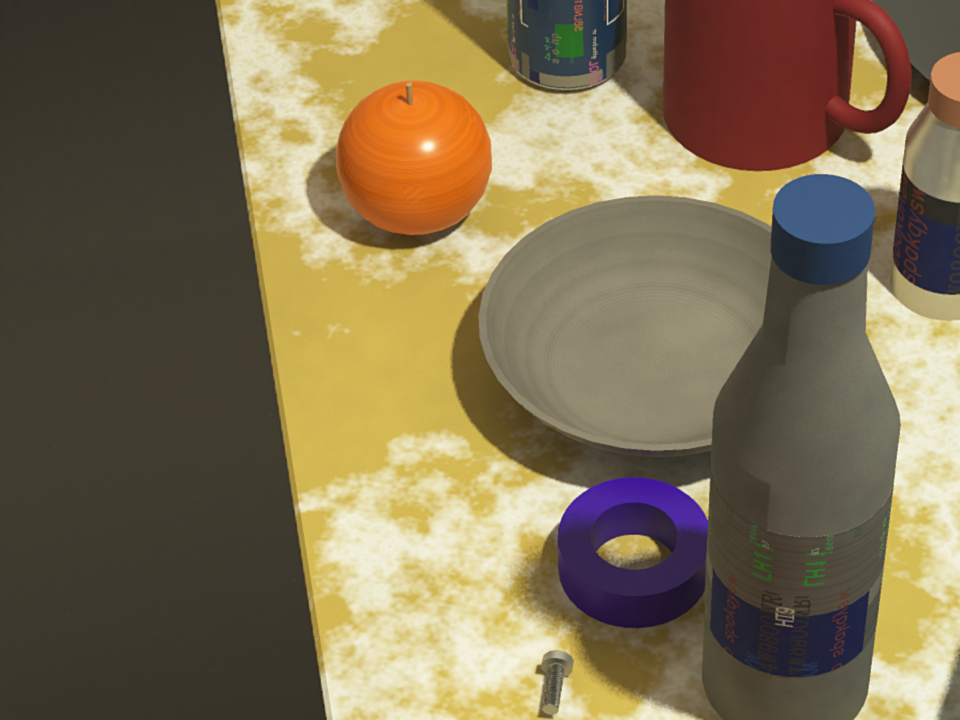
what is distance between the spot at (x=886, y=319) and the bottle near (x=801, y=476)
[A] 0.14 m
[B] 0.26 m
B

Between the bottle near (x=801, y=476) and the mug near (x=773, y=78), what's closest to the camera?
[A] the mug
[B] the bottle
B

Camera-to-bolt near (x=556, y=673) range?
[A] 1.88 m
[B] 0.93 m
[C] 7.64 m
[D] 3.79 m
B

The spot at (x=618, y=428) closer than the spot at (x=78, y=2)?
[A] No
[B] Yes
B

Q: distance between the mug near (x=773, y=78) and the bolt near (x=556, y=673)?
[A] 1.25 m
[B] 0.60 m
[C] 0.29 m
C

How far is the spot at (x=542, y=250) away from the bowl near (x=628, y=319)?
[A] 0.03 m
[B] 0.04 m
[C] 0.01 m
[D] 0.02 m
B

